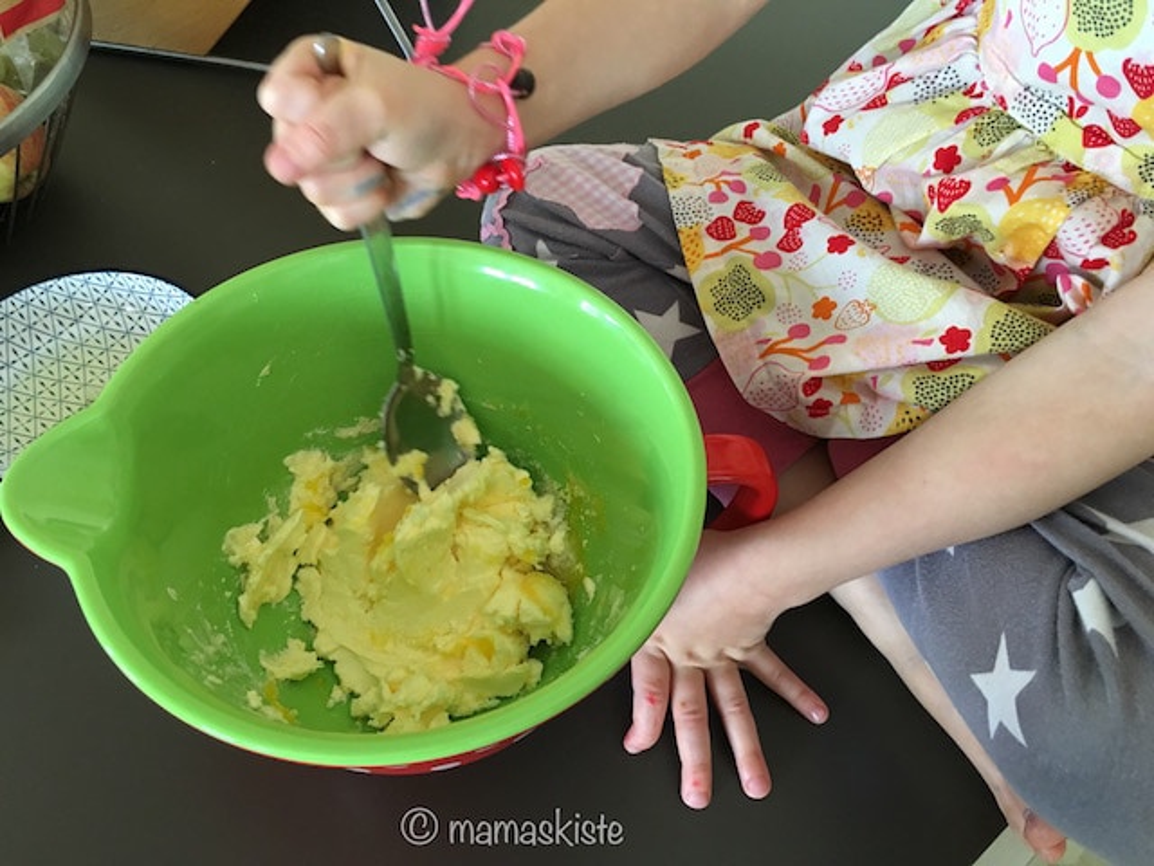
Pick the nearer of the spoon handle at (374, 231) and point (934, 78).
The nearer to the camera, of the spoon handle at (374, 231) and point (934, 78), is the spoon handle at (374, 231).
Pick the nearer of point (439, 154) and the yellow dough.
The nearer to the camera, of point (439, 154) and the yellow dough, is point (439, 154).
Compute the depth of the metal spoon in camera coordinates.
The metal spoon appears at a camera distance of 27.3 inches.
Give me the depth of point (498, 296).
The z-distance from the camera to point (498, 296) is 26.1 inches.
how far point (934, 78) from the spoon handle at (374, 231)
Straight-line distance, point (934, 78) to the spoon handle at (374, 231): 11.2 inches.
